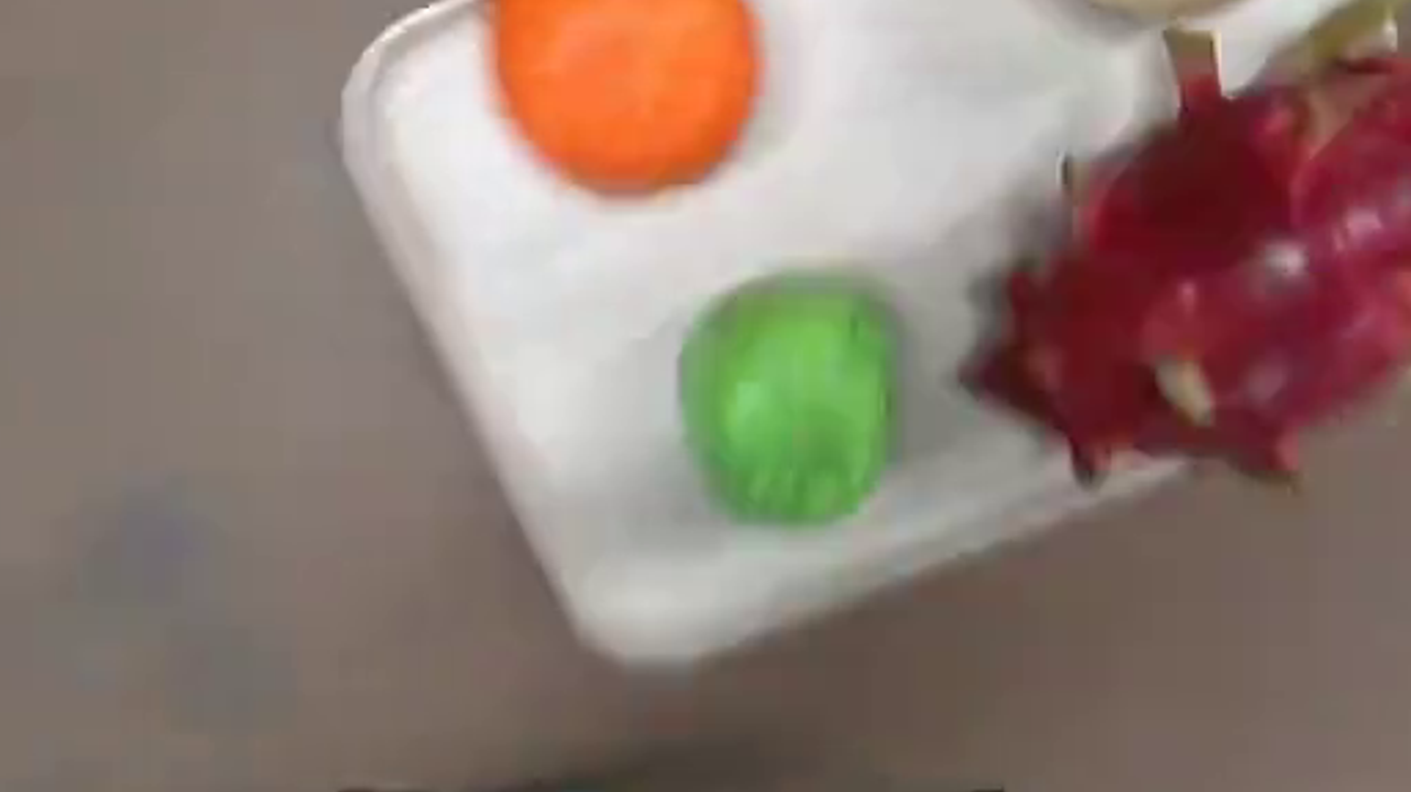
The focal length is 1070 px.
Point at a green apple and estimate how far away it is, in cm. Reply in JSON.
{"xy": [790, 397], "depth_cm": 28.6}
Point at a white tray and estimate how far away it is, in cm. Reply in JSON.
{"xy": [490, 251], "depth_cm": 33.7}
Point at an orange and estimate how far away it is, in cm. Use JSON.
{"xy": [622, 48], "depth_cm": 25.8}
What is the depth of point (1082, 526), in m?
0.372
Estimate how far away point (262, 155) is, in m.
0.327
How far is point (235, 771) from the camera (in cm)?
38.5
